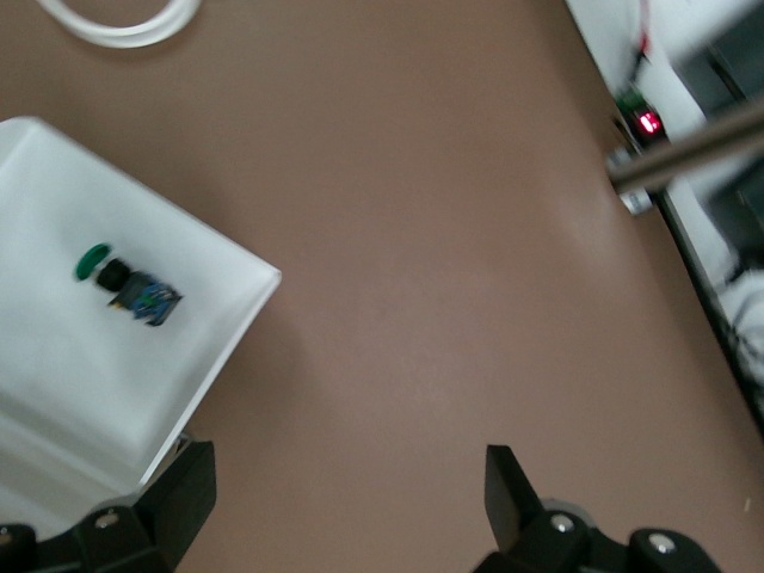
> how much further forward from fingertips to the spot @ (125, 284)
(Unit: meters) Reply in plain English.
Approximately 0.224m.
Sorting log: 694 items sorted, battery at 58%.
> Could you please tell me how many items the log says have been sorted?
694 items.
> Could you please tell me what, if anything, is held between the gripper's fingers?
Nothing, the gripper is empty.
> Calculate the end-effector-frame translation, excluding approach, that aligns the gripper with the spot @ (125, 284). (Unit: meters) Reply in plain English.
Translate 0.202m left and 0.037m up.
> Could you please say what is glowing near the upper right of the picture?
A small red light.
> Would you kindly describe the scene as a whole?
The view looks down on a plain brown surface, with two black gripper fingers reaching in from the bottom edge. A white container sits on the left with a small electronic part inside, and part of a white ring shows above it. At the upper right, beyond a dark edge, there are a metal bar, a glowing red light and some blurry equipment.
